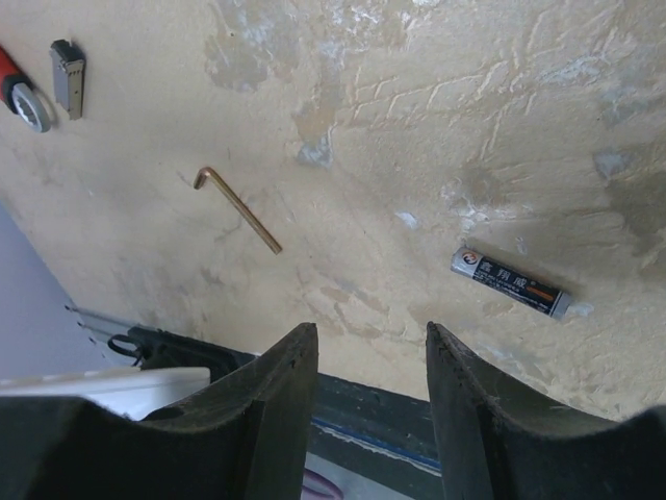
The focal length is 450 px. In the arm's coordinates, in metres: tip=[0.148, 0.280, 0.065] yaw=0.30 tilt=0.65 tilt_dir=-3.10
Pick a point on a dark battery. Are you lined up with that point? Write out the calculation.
Dark battery: pixel (476, 266)
Where the gripper would land if lowered vertically: (444, 260)
Offset right in the image: about 0.014 m
Offset up in the image: about 0.007 m
Image right, in the arm's axes = (cos(yaw), sin(yaw)) = (cos(0.30), sin(0.30)) = (0.955, 0.296)
Image up, in the arm's axes = (-sin(yaw), cos(yaw)) = (-0.296, 0.955)
Move = offset right * image right + offset up * image up = 0.014 * (0.955, 0.296) + 0.007 * (-0.296, 0.955) = (0.011, 0.011) m
Target = tip + move = (0.148, 0.280) + (0.011, 0.011) = (0.159, 0.291) m
Distance to move = sqrt(0.011^2 + 0.011^2) = 0.016 m
Lined up (within 0.02 m)? 0.016 < 0.02, so yes
